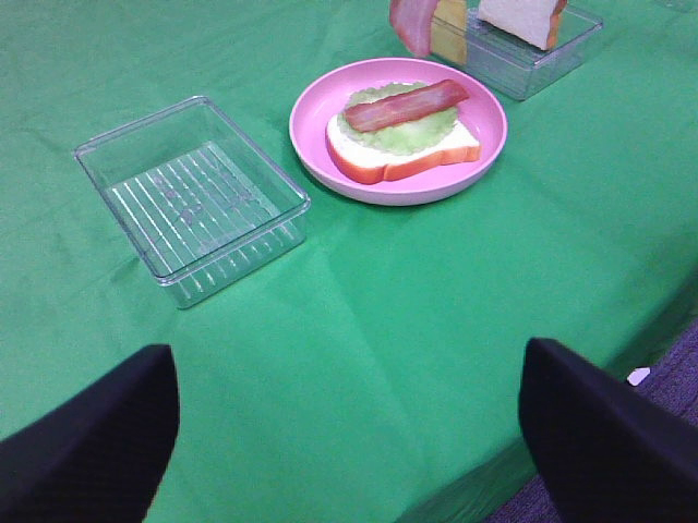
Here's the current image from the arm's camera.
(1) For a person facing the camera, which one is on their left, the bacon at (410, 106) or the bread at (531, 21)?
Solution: the bread
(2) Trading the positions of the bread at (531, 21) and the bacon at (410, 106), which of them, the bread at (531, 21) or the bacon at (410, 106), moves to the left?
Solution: the bread
